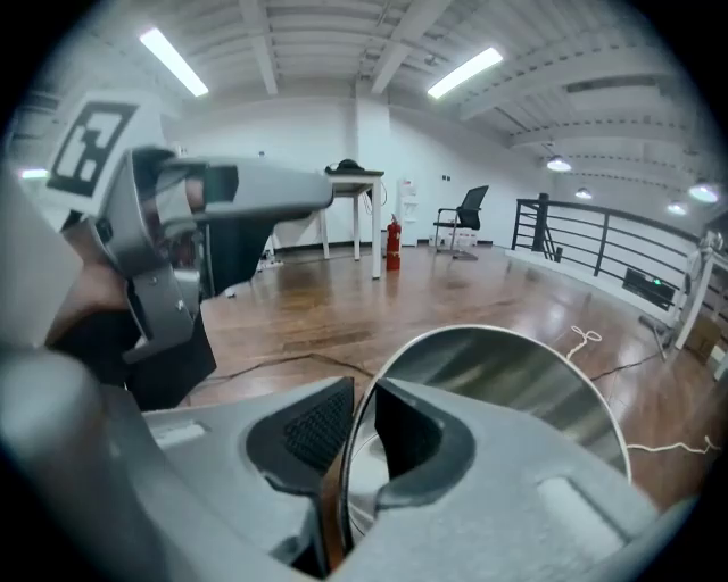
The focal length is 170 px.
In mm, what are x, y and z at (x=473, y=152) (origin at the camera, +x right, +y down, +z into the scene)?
(2367, -3087, 2765)

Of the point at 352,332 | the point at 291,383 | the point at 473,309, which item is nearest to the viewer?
the point at 291,383

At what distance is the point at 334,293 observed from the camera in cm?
106.0

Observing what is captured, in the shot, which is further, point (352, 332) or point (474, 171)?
point (474, 171)

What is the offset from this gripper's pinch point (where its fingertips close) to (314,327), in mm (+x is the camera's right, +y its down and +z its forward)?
(-215, 97, 611)

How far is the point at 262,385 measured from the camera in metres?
0.433

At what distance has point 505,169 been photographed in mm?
3061

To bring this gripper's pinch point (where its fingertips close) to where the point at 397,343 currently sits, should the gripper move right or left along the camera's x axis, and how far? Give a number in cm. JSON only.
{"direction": "right", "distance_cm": 12.4}

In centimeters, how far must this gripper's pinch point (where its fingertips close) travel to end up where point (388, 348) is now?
51.9

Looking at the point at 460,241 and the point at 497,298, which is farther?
the point at 460,241

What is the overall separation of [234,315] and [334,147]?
9.602 ft

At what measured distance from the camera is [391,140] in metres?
2.405

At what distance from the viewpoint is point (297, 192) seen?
10.2 centimetres

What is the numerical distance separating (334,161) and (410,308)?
281.3 centimetres

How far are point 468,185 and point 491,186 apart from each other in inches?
33.15

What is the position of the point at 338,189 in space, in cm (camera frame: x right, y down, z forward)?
(-22.7, -86.4, 128.7)

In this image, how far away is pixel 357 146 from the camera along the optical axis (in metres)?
2.357

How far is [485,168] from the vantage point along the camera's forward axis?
9.755 feet

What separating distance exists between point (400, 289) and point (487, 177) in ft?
13.912

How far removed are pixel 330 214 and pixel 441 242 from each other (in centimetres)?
227.9

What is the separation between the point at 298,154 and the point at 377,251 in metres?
2.439

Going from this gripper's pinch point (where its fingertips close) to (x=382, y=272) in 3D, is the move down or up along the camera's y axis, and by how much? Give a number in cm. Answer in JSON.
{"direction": "up", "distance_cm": 23.6}

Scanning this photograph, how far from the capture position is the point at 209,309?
87.6 centimetres

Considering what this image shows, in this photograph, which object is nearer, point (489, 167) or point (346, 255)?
point (346, 255)

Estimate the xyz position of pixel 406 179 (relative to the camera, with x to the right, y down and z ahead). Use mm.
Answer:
(728, -2042, 2691)

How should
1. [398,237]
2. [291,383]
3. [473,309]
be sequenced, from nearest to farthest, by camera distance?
[291,383], [473,309], [398,237]

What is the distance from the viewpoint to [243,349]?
574mm
